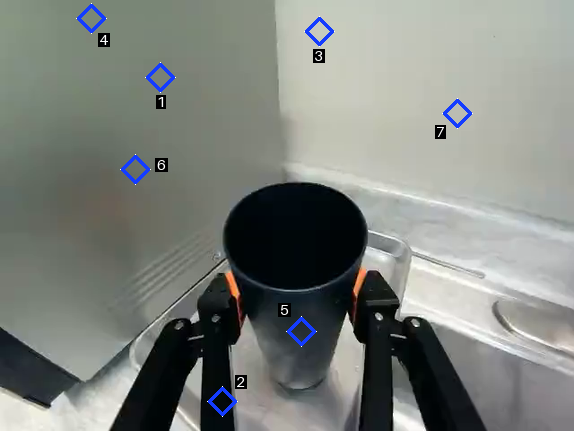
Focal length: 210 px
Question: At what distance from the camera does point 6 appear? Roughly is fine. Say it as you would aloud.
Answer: eighteen centimetres

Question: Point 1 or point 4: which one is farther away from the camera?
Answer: point 1

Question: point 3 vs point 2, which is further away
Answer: point 3

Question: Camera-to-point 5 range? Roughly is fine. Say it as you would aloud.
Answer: twelve centimetres

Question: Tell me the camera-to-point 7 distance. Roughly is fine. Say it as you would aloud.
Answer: twenty-eight centimetres

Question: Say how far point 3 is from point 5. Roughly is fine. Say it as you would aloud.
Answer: thirty-eight centimetres

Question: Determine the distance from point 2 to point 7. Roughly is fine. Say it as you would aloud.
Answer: thirty-seven centimetres

